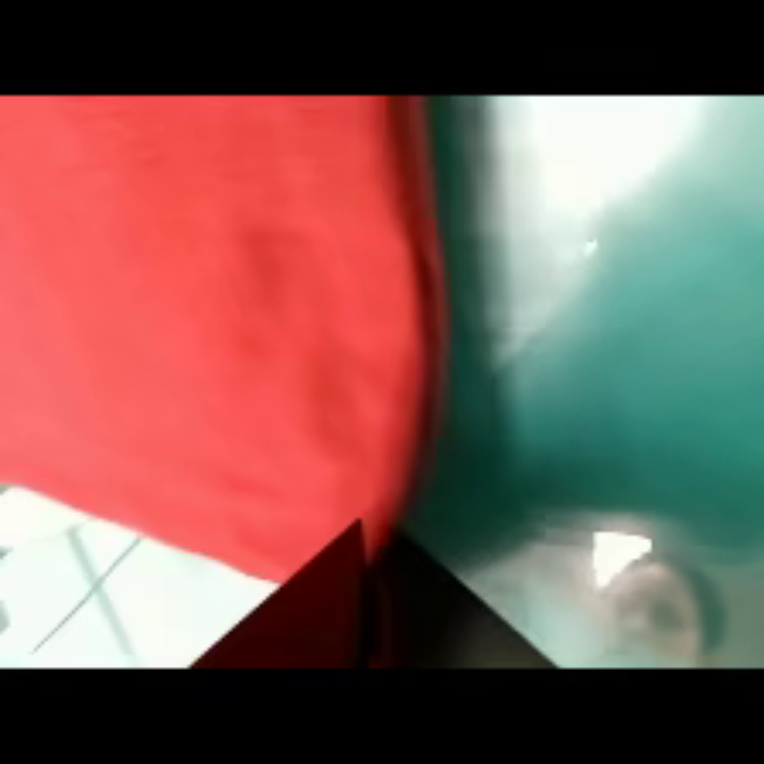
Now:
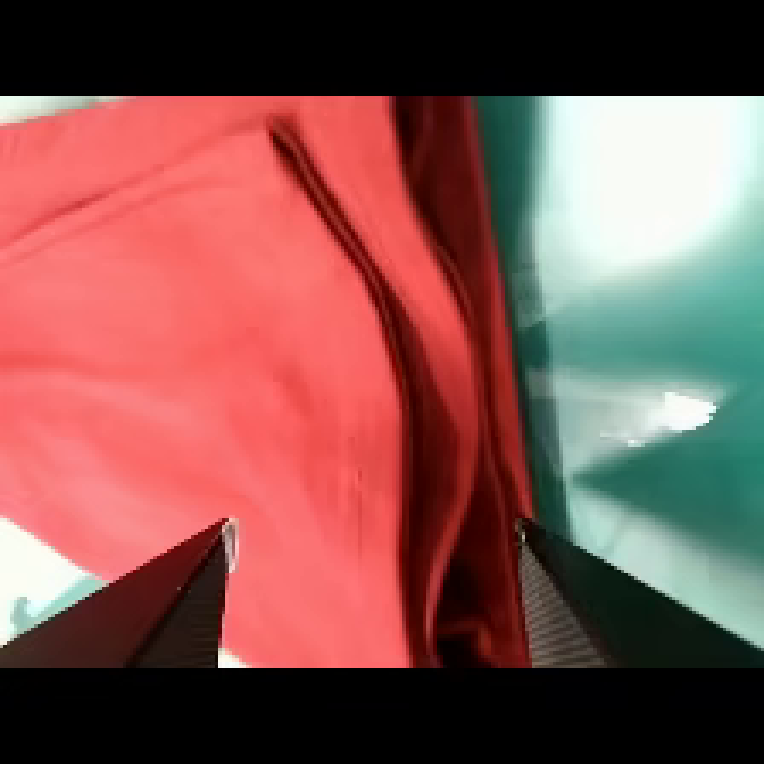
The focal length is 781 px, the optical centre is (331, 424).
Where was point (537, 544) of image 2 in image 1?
on the gripper
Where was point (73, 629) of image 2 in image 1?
on the gripper
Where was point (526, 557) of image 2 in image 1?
on the gripper
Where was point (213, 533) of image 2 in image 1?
on the gripper
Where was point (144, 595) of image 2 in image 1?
on the gripper
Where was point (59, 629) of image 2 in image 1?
on the gripper
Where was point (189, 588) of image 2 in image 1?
on the gripper
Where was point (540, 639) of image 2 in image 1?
on the gripper
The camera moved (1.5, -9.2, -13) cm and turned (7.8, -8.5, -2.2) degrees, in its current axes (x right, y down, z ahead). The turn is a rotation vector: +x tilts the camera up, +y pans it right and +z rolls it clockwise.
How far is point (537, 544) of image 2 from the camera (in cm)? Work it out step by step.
Same point in image 1: it moves with the camera, so can't triangulate
Depth ≈ 15.0 cm
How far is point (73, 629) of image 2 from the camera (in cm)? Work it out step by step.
Same point in image 1: it moves with the camera, so can't triangulate
Depth ≈ 11.6 cm
